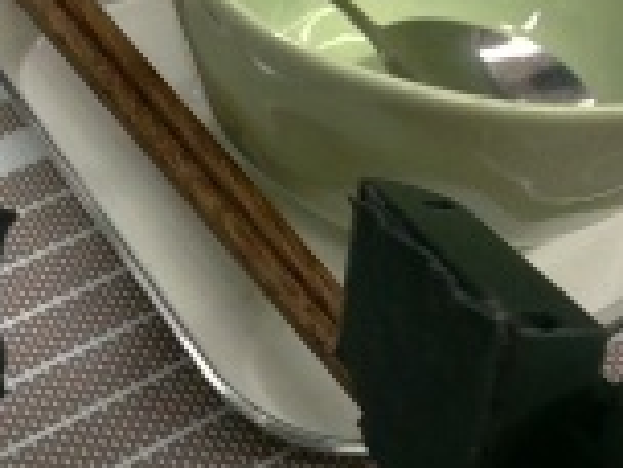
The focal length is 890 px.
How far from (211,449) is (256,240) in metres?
0.040

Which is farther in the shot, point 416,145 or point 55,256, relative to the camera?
point 55,256

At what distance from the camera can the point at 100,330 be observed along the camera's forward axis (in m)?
0.177

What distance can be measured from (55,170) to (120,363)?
54 millimetres

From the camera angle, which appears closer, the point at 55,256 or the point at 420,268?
the point at 420,268

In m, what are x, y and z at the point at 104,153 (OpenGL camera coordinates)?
(-0.048, 0.019, -0.205)

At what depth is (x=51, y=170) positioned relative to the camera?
20.1 centimetres

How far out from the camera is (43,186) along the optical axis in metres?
0.198

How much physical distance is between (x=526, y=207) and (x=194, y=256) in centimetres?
6.7

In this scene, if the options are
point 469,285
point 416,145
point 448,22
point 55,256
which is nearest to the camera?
point 469,285

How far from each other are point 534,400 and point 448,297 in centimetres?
1.1

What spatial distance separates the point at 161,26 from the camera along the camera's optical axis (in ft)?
0.770

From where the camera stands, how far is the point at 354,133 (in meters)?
0.146

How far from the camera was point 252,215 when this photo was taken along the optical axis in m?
0.169

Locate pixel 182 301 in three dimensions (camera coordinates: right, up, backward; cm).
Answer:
(-2.7, -1.4, -18.4)

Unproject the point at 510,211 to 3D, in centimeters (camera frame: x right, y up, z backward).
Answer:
(3.2, 0.4, -16.3)

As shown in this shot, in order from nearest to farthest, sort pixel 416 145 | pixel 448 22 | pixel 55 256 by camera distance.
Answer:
1. pixel 416 145
2. pixel 55 256
3. pixel 448 22

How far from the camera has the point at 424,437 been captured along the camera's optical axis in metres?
0.089

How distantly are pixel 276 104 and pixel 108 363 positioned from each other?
0.062m

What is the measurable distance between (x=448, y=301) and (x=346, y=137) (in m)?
0.067

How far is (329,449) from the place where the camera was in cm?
16.3

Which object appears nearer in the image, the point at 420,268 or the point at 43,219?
the point at 420,268

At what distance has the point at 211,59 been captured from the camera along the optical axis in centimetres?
15.6
